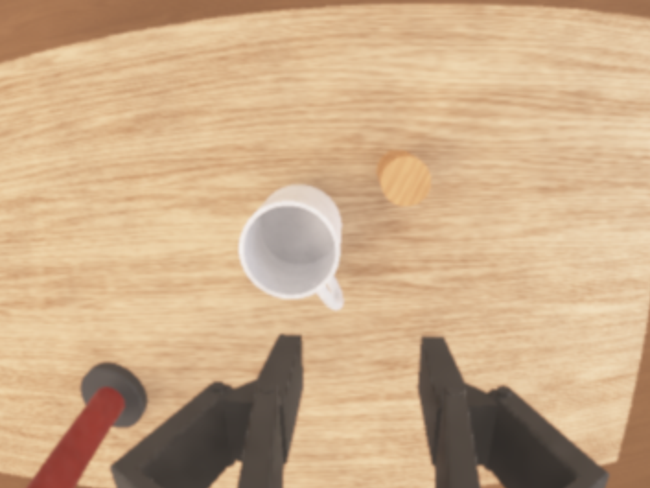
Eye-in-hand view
depth at the cylinder at pixel 404,177 = 16.6 inches
depth to the mug at pixel 295,245 = 20.3 inches
nearer the camera, the point at 516,485 or the point at 94,131 = the point at 516,485
d(the point at 161,11, the cylinder at pixel 404,177) = 34.9 inches
nearest to cam (the point at 144,102|the point at 161,11) = the point at 144,102
the point at 267,61 distance from lens = 18.5 inches
